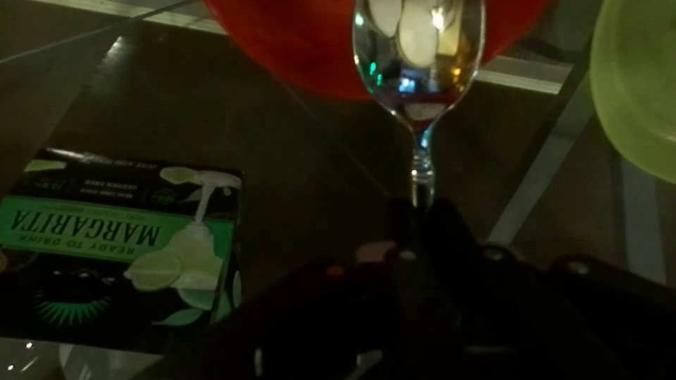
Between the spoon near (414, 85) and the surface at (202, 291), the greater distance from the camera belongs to the surface at (202, 291).
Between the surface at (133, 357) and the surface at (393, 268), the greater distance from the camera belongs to the surface at (133, 357).
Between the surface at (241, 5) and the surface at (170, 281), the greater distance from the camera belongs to the surface at (170, 281).
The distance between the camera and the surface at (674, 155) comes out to 261 millimetres.
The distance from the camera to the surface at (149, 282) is 230 millimetres.
